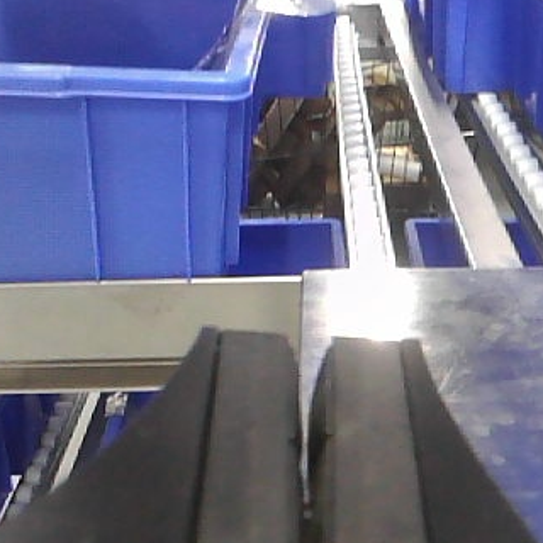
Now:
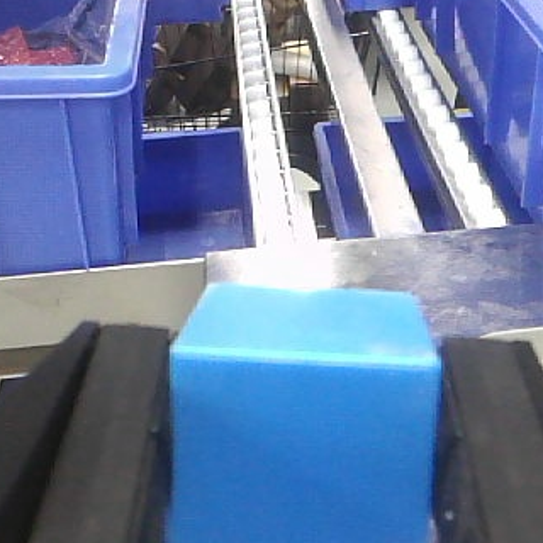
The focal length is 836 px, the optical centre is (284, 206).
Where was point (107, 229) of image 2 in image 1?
[211, 239]
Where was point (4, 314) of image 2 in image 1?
[106, 318]
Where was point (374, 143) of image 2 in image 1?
[473, 193]
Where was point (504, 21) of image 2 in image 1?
out of view
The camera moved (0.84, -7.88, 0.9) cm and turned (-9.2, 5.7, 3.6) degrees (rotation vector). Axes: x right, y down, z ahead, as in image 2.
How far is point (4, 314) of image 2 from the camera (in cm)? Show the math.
Match in image 1: (106, 318)
Lens distortion: small
With the camera's turn undone = (106, 318) rotated by (9.2, -5.7, -3.6) degrees = (22, 198)
Parallax in y = 198 − 314 = -116 px
Pixels from centre = 198 − 206 = -8 px
Depth = (focal length × move down − pixels from centre × move ahead) / parallax = (836 × (-7.88) − (-8) × 0.9) / (-116) = (-6587.68 − (-7.2)) / (-116) = -6580.48 / (-116) = 56.7 cm
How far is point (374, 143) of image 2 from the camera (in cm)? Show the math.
Match in image 1: (473, 193)
Lens distortion: small
With the camera's turn undone = (473, 193) rotated by (9.2, -5.7, -3.6) degrees = (384, 49)
Parallax in y = 49 − 143 = -94 px
Pixels from centre = 49 − 206 = -157 px
Depth = (focal length × move down − pixels from centre × move ahead) / parallax = (836 × (-7.88) − (-157) × 0.9) / (-94) = (-6587.68 − (-141.3)) / (-94) = -6446.38 / (-94) = 68.6 cm
